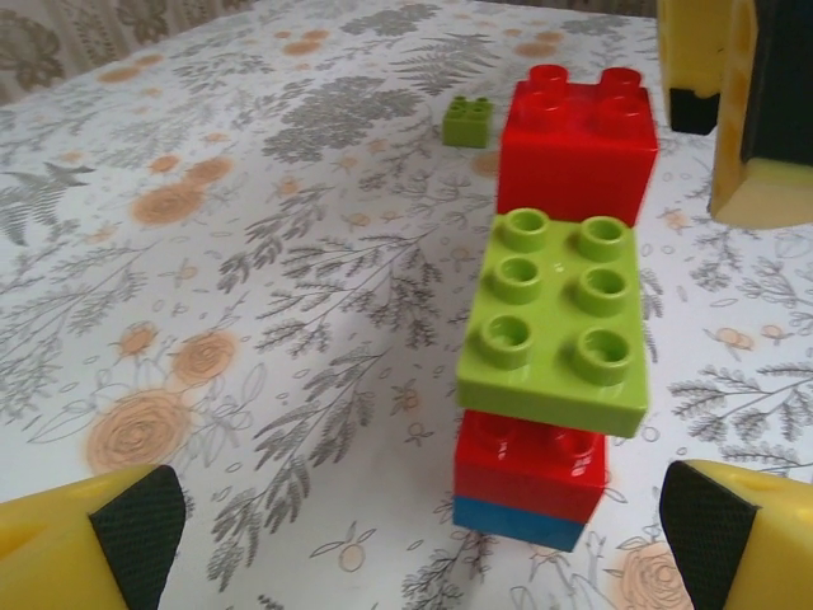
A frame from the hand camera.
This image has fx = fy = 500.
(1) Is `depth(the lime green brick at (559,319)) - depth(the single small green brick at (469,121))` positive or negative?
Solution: negative
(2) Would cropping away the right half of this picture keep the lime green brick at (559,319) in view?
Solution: no
